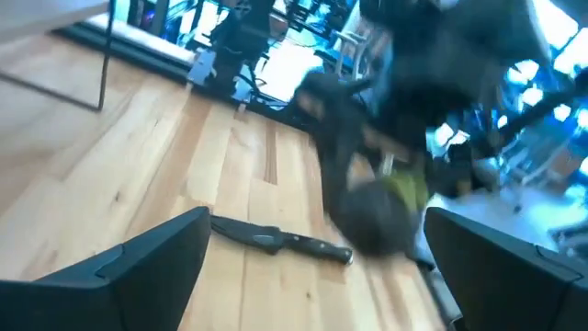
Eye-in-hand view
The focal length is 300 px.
> What is the full left/right, up/down, forward/back move of the jaws toward the knife?
(A) left: 4.5 centimetres / down: 13.9 centimetres / forward: 20.1 centimetres
(B) right: 4.5 centimetres / down: 13.9 centimetres / forward: 20.1 centimetres
(C) left: 4.5 centimetres / up: 13.9 centimetres / forward: 20.1 centimetres
(D) right: 4.5 centimetres / up: 13.9 centimetres / forward: 20.1 centimetres
A
